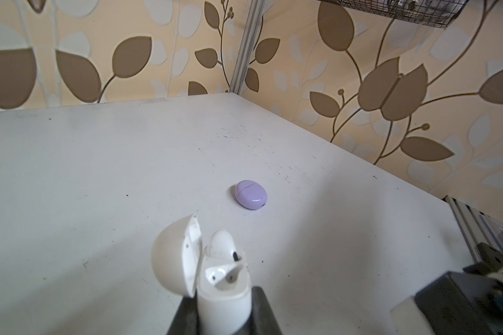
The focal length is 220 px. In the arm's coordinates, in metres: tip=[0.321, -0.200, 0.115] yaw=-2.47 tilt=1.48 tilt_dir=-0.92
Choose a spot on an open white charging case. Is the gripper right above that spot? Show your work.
Open white charging case: at (222, 320)
Spot straight below the gripper: (223, 300)
Error right in the picture ≈ -0.005 m
Error up in the picture ≈ -0.015 m
Picture right, in the arm's axes = (cos(yaw), sin(yaw)) = (cos(-2.47), sin(-2.47)) = (-0.783, -0.622)
Picture up, in the arm's axes = (-sin(yaw), cos(yaw)) = (0.622, -0.783)
Move = error right × picture right + error up × picture up = -0.005 × (-0.783, -0.622) + (-0.015) × (0.622, -0.783) = (-0.005, 0.015) m
Target = tip + move = (0.321, -0.200) + (-0.005, 0.015) = (0.316, -0.185) m
Distance to move = √((-0.005)² + 0.015²) = 0.016 m
Lined up (within 0.02 m)? 0.016 < 0.02, so yes
